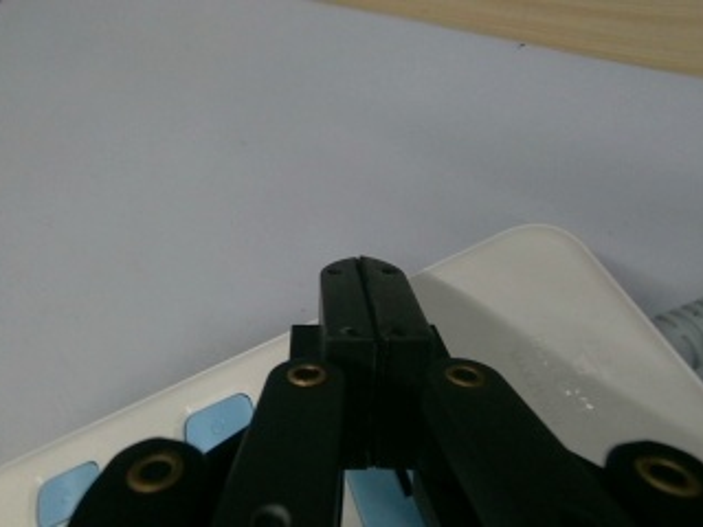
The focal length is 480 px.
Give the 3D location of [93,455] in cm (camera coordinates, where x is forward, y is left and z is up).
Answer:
(11.3, 6.4, -4.8)

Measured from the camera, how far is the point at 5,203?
224 millimetres

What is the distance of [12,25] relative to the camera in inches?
13.05

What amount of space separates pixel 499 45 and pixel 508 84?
0.070 ft

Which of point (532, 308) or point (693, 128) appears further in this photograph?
point (693, 128)

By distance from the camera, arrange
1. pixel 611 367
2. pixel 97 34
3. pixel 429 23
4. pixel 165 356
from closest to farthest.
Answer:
pixel 611 367, pixel 165 356, pixel 429 23, pixel 97 34

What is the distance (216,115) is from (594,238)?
158mm

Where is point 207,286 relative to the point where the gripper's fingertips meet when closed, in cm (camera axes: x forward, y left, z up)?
(5.2, 5.0, -0.2)

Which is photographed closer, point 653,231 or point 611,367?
point 611,367

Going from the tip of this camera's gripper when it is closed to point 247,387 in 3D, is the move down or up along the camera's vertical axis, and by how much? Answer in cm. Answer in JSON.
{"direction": "down", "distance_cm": 2.3}

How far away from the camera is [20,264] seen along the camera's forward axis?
199 millimetres

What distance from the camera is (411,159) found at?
167 millimetres

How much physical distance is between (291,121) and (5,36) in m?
0.287

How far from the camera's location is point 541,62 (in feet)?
0.565

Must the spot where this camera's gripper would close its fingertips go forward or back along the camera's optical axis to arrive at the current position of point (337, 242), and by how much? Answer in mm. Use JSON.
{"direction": "forward", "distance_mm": 47}

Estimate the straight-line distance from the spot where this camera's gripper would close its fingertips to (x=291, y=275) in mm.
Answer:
49

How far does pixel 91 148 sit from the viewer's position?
226 millimetres

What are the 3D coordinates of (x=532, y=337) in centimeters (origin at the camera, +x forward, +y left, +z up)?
(10.1, -3.7, -1.5)

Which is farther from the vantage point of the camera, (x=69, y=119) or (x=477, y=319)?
(x=69, y=119)

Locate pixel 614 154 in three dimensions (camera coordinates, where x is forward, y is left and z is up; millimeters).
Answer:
(147, -77, 32)

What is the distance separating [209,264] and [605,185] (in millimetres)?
129

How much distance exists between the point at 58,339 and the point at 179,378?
0.061 metres

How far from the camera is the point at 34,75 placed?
28.2cm

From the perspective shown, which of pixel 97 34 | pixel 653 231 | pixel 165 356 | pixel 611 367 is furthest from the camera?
pixel 97 34

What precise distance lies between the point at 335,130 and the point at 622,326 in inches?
4.81

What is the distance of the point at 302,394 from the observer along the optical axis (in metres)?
0.065

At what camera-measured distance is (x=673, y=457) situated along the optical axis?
0.191 ft
